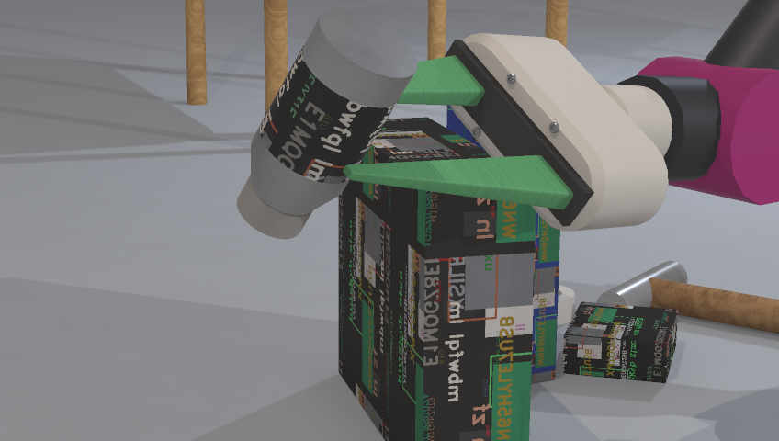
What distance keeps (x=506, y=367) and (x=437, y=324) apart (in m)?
0.048

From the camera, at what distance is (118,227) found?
1.385m

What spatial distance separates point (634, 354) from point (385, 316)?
0.208 meters

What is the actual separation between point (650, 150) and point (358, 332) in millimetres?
304

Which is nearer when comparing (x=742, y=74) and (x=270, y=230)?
(x=270, y=230)

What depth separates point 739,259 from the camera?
128.5cm

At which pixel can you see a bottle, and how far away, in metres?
(323, 119), 0.559 metres

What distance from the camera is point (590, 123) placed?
66.3 cm

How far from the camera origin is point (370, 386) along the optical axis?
89.8 centimetres

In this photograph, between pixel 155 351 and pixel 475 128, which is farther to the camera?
pixel 155 351

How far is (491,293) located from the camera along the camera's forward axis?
30.60 inches

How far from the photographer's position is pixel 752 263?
1273mm

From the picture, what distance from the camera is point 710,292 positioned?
1.097 m

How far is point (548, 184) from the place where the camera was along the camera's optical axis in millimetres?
637

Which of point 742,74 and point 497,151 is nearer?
point 497,151

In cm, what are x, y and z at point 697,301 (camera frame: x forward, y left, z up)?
(109.8, -23.3, -6.1)

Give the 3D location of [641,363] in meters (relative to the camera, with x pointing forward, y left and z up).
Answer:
(0.973, -0.169, -0.096)

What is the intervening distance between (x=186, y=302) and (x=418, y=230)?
417mm
